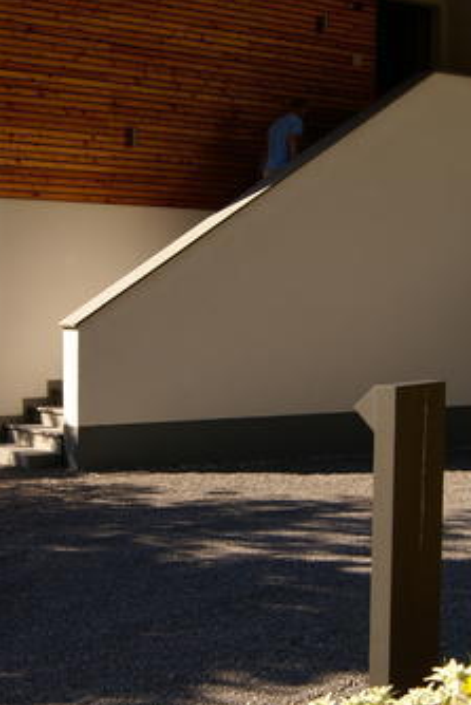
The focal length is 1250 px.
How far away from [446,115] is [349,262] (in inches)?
91.9

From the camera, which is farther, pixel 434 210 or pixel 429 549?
pixel 434 210

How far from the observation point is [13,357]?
1285 cm

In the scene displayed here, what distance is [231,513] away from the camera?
9.80 meters

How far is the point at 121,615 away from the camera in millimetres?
6687

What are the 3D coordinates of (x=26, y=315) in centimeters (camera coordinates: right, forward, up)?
(-216, 1287, 38)

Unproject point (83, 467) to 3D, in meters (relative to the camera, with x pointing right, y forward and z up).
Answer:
(-1.45, 11.89, -1.10)

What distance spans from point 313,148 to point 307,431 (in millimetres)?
3011

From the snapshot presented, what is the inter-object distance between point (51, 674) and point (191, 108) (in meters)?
9.31

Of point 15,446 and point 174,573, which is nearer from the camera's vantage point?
point 174,573

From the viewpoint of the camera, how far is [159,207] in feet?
45.0

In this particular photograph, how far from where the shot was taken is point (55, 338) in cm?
1314

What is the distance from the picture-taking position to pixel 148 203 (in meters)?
13.6

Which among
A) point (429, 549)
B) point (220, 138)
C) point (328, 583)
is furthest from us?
point (220, 138)

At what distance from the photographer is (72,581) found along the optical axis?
7.49 m

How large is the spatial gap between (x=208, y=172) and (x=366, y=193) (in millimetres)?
1793

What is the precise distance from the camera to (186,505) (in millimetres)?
10185

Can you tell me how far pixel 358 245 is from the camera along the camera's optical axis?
13.8 metres

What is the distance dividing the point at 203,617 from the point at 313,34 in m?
10.0

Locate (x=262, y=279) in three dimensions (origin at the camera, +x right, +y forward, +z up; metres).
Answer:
(0.28, 12.93, 0.75)

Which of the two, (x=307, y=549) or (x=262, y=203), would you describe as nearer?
(x=307, y=549)

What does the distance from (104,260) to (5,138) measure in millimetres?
1691

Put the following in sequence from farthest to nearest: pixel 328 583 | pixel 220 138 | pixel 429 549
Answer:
pixel 220 138, pixel 328 583, pixel 429 549
